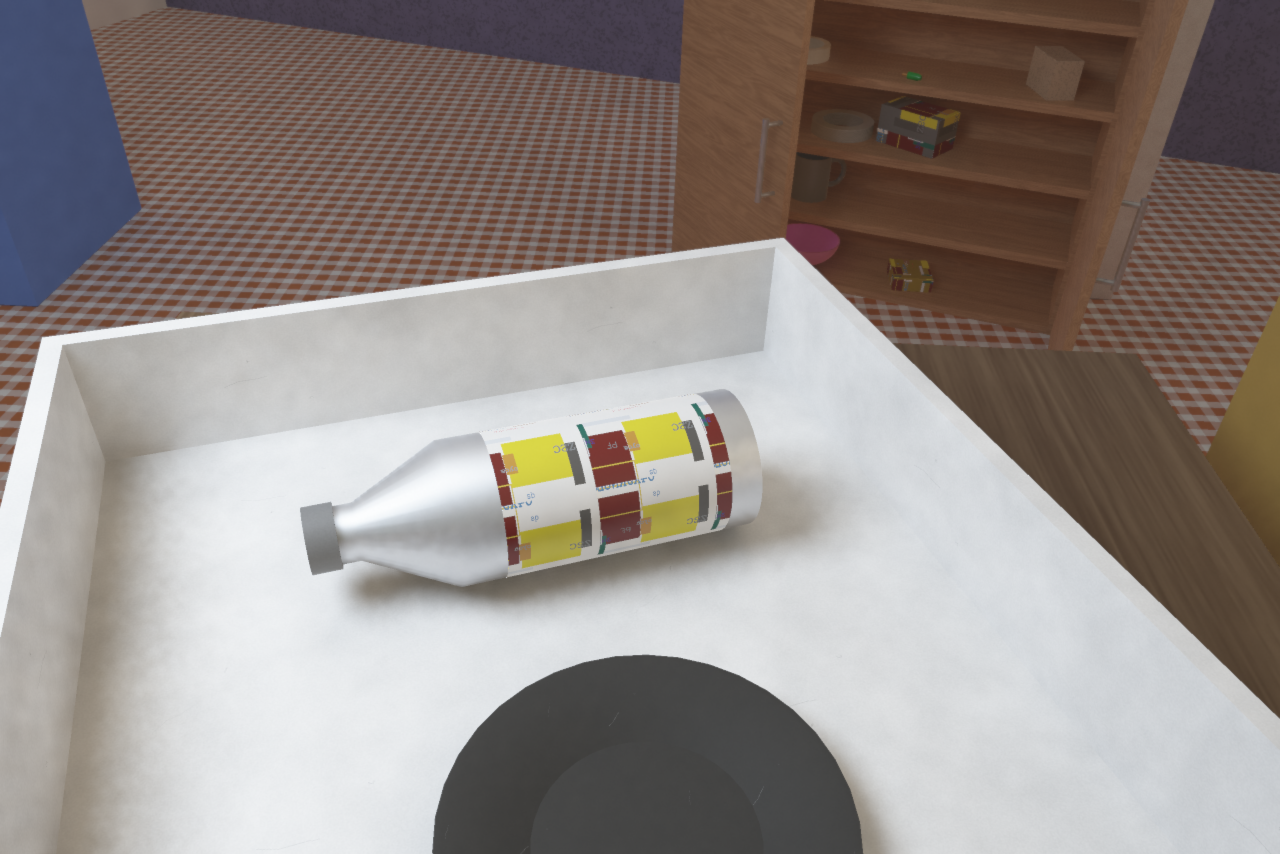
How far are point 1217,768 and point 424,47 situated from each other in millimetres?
3307

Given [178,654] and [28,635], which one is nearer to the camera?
[28,635]

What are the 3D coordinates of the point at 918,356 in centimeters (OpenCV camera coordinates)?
(17.7, -4.5, 63.8)

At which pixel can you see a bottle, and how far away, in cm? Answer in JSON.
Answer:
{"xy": [550, 493], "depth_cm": 43.0}

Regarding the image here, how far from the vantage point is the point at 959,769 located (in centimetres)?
38.8

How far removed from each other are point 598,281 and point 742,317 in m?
0.100

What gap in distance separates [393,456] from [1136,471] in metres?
0.404

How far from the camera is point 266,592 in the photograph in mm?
454

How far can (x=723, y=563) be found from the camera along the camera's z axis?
18.78 inches

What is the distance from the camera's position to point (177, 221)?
2151mm

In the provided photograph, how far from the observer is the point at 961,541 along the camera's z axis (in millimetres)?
460

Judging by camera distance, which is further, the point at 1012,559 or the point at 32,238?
the point at 32,238

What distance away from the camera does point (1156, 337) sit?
73.43 inches

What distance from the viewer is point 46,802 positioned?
35.1 centimetres

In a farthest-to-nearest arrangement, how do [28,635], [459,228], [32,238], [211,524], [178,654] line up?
[459,228] → [32,238] → [211,524] → [178,654] → [28,635]

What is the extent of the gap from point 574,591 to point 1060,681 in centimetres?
21.0

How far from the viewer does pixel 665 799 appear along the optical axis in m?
0.370

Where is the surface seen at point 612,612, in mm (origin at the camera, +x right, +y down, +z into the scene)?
(-12, 83, 450)
